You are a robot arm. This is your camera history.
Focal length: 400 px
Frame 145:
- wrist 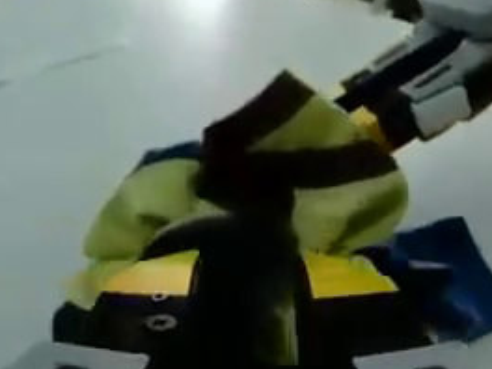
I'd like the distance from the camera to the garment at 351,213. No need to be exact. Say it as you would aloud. Seventeen centimetres
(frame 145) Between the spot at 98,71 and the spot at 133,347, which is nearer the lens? The spot at 133,347
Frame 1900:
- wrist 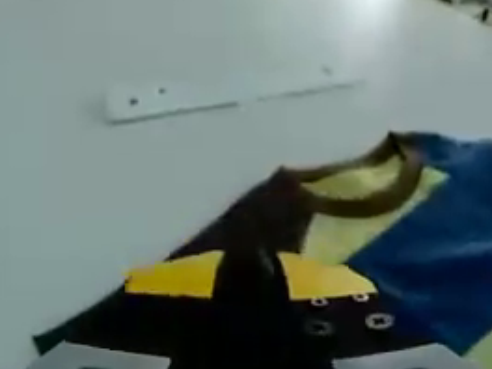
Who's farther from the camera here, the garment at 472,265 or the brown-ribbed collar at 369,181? The brown-ribbed collar
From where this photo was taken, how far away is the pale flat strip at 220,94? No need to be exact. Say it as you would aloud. Thirty-nine centimetres
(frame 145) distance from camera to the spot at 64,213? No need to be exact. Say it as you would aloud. Twenty-five centimetres
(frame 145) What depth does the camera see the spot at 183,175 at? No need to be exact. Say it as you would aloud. Nineteen centimetres
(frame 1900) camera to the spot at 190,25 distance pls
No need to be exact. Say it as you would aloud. Fifty-two centimetres
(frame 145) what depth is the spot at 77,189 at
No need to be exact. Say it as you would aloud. Twenty-seven centimetres
